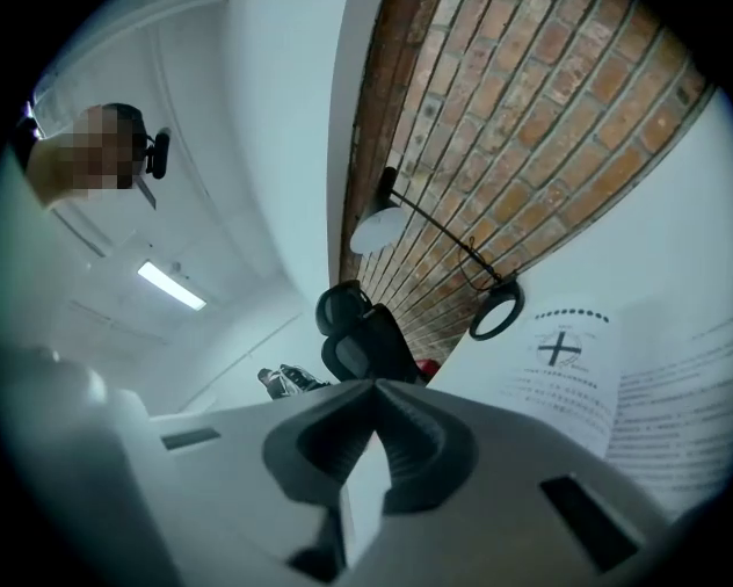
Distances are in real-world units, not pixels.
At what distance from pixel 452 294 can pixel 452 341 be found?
1.017ft

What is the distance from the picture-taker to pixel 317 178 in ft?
1.993

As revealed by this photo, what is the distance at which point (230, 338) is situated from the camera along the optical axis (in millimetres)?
2822

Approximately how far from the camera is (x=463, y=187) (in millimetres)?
378

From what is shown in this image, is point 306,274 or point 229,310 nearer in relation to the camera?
point 306,274

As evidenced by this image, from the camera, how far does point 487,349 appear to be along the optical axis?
276mm

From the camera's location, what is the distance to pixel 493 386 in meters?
0.195

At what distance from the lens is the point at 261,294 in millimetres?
3236

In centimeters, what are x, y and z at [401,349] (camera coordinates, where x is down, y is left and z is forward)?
(26.9, -16.8, 80.4)

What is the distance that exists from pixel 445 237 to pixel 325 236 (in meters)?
0.601

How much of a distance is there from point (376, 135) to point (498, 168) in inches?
15.53

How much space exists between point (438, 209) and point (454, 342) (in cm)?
63.8

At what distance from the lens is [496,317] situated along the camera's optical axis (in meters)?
0.325

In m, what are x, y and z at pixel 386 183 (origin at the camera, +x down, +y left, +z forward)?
(-0.308, -0.055, 0.441)

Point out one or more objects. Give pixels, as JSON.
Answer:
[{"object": "page", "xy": [566, 357]}]

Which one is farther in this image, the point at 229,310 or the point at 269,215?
the point at 229,310

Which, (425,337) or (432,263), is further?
(425,337)

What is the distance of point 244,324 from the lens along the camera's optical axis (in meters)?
2.965
